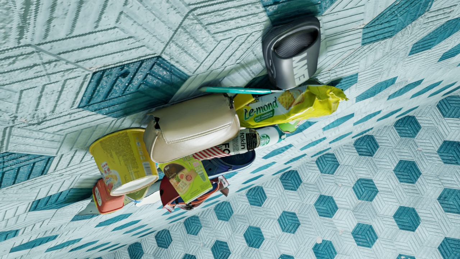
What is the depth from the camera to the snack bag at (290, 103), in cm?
78.0
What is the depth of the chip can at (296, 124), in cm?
95.1
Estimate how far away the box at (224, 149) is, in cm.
79.6
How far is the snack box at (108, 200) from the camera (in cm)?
94.9
